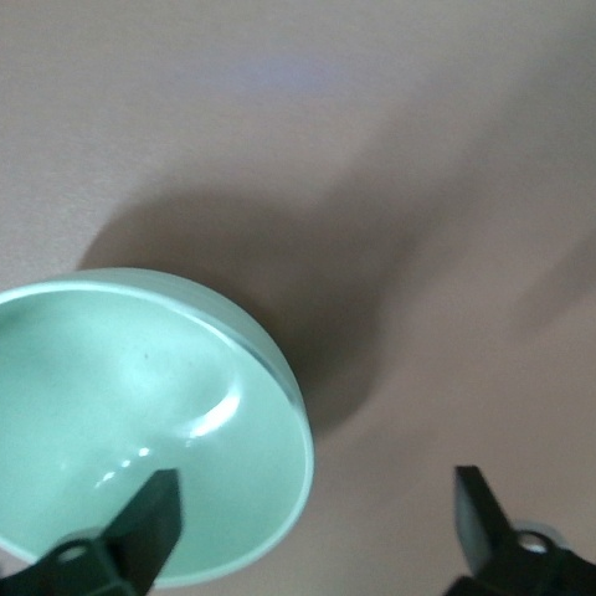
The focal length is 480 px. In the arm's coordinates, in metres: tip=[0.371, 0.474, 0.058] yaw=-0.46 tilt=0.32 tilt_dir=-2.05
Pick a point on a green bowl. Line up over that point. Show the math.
Green bowl: pixel (102, 378)
Spot straight below the gripper: (327, 377)
Offset right in the image ≈ -0.093 m
Offset up in the image ≈ 0.010 m
Image right, in the arm's axes = (cos(yaw), sin(yaw)) = (cos(-0.46), sin(-0.46)) = (0.896, -0.444)
Image up, in the arm's axes = (-sin(yaw), cos(yaw)) = (0.444, 0.896)
Move = offset right × image right + offset up × image up = -0.093 × (0.896, -0.444) + 0.010 × (0.444, 0.896) = (-0.079, 0.050) m
New position = tip + move = (0.371, 0.474) + (-0.079, 0.050) = (0.292, 0.524) m
Length of the move = √((-0.079)² + 0.050²) = 0.093 m
Lined up to begin with (within 0.02 m)? 0.093 ≥ 0.02, so no
